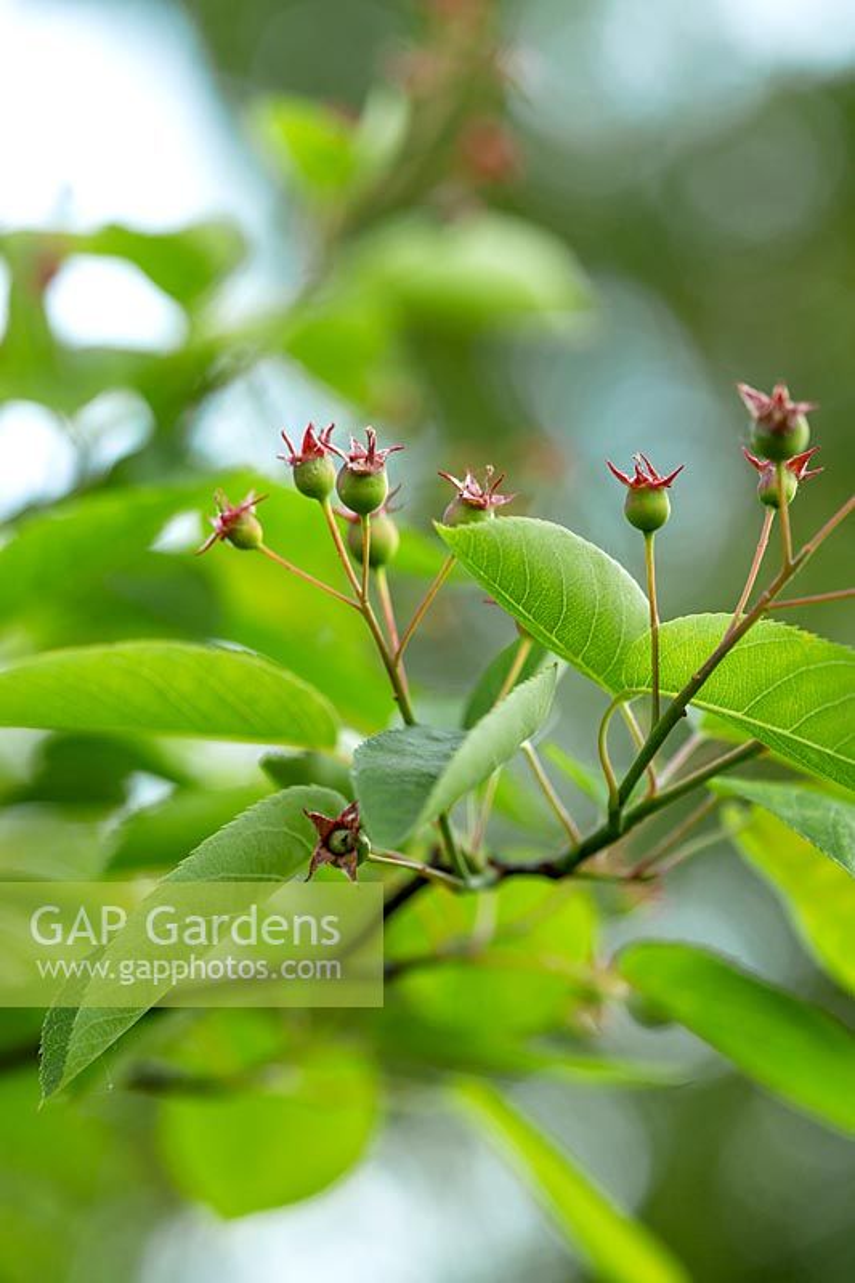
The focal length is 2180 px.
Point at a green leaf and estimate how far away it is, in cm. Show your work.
Pixel: (210, 862)
Edge pixels: (40, 1076), (313, 791)
Size in pixels = sqrt((313 - 40)^2 + (1076 - 791)^2) = 395 px
Real size ≈ 5.1 cm
Depth = focal length * real size / size in pixels = 2180 * 5.1 / 395 = 28.1 cm
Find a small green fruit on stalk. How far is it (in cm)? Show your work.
Pixel: (364, 475)
Edge pixels: (358, 515), (372, 429)
Size in pixels = sqrt((372 - 358)^2 + (515 - 429)^2) = 87 px
Real size ≈ 1.2 cm
Depth = focal length * real size / size in pixels = 2180 * 1.2 / 87 = 30.1 cm
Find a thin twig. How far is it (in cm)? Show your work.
Pixel: (724, 651)
Edge pixels: (618, 799), (852, 497)
Size in pixels = sqrt((852 - 618)^2 + (799 - 497)^2) = 382 px
Real size ≈ 4.9 cm
Depth = focal length * real size / size in pixels = 2180 * 4.9 / 382 = 28.0 cm
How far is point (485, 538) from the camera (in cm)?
28.0
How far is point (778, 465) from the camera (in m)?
0.285
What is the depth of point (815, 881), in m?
0.375
